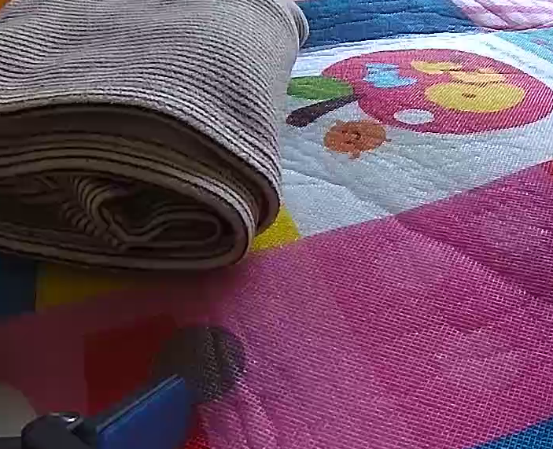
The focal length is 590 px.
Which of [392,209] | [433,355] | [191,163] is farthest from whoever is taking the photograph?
[392,209]

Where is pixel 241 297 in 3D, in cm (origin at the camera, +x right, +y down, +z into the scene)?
(-1.1, 2.2, 18.1)

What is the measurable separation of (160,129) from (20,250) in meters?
0.070

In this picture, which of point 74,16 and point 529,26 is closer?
point 74,16

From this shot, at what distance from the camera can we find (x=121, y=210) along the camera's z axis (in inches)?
7.10

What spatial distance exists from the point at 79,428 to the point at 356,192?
0.148 meters

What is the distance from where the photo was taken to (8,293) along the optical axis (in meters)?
0.193

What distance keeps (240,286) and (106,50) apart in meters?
0.102

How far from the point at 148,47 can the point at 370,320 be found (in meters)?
0.126

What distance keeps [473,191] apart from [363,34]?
0.656 ft

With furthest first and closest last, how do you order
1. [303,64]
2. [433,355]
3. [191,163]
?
1. [303,64]
2. [191,163]
3. [433,355]

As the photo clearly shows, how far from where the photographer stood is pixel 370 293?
0.579 ft

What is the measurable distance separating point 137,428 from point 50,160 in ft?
0.332

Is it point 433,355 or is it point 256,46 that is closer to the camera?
point 433,355

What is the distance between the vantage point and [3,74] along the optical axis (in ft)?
0.645

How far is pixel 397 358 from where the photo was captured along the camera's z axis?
15.6 cm

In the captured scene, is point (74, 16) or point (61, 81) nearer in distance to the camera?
point (61, 81)

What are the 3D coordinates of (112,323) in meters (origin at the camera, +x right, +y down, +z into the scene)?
(-0.052, 0.030, 0.179)

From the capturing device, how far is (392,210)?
0.208 m

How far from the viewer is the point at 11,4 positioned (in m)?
0.246

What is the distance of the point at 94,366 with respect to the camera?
0.543 ft

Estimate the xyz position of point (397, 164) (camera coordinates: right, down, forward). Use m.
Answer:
(0.048, -0.024, 0.230)

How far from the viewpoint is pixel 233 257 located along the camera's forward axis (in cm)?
18.1
